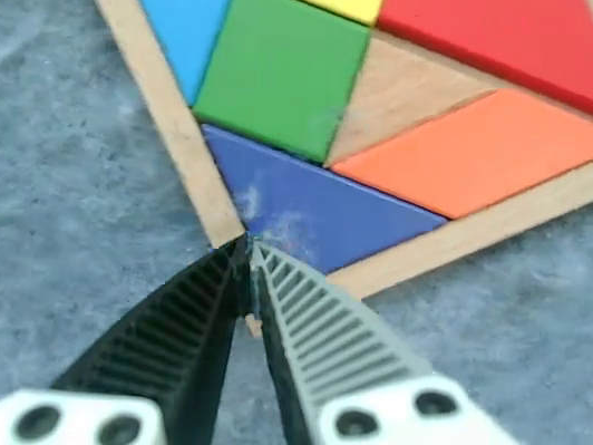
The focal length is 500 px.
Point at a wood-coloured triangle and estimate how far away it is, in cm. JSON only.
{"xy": [400, 89], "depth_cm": 12.8}
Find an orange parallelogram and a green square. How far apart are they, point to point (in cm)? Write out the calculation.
Orange parallelogram: pixel (483, 151), depth: about 12.9 cm
Green square: pixel (282, 66), depth: about 12.7 cm
Difference in the image plane: about 5.5 cm
Depth difference = 12.9 - 12.7 = 0.2 cm
Total distance = sqrt(difference in the image plane^2 + depth difference^2) = sqrt(5.5^2 + 0.2^2) = 5.5 cm
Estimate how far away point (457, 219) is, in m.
0.132
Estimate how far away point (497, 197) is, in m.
0.129
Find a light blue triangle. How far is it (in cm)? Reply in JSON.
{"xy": [176, 5], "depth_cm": 12.6}
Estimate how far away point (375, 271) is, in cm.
13.2
